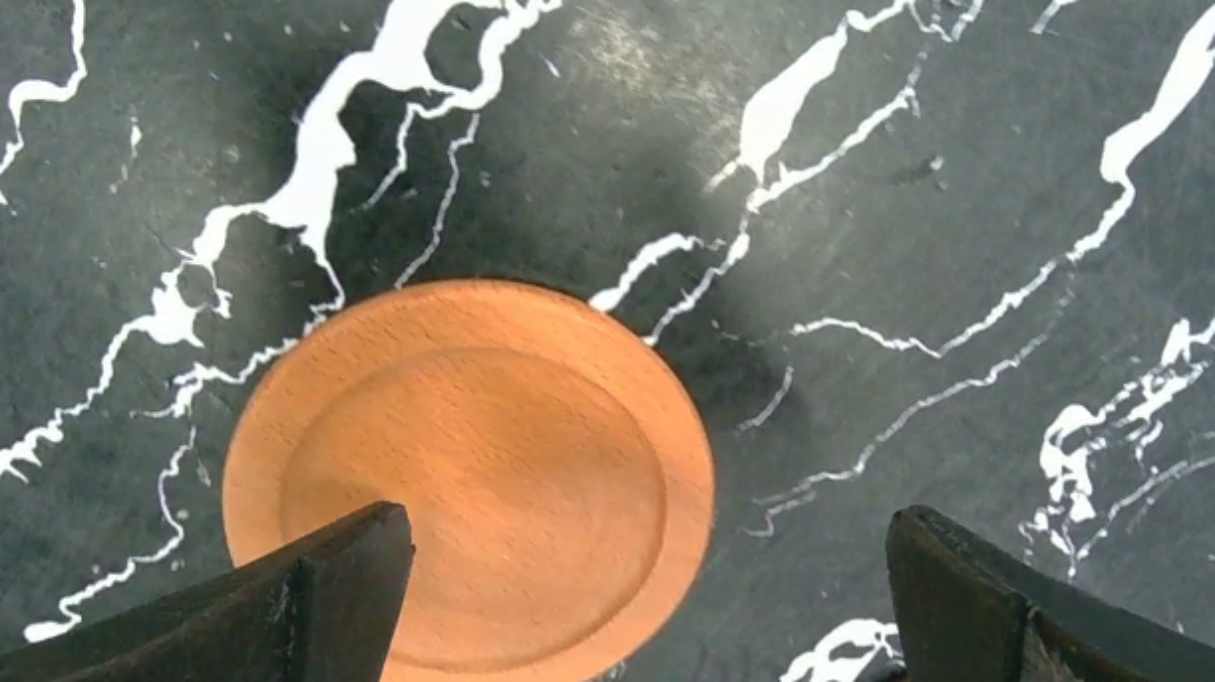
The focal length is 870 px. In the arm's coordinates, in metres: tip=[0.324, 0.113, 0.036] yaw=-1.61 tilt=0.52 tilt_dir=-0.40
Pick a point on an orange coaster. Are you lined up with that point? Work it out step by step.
Orange coaster: pixel (470, 492)
Spot straight below the gripper: (627, 478)
Error right in the image ≈ -0.030 m
Error up in the image ≈ 0.000 m
Image right, in the arm's axes = (cos(yaw), sin(yaw)) = (cos(-1.61), sin(-1.61)) = (-0.039, -0.999)
Image up, in the arm's axes = (-sin(yaw), cos(yaw)) = (0.999, -0.039)
Move = error right × image right + error up × image up = -0.030 × (-0.039, -0.999) + 0.000 × (0.999, -0.039) = (0.001, 0.030) m
Target = tip + move = (0.324, 0.113) + (0.001, 0.030) = (0.325, 0.143) m
Distance to move = √(0.001² + 0.030²) = 0.030 m
Lined up (within 0.02 m)? 0.030 ≥ 0.02, so no
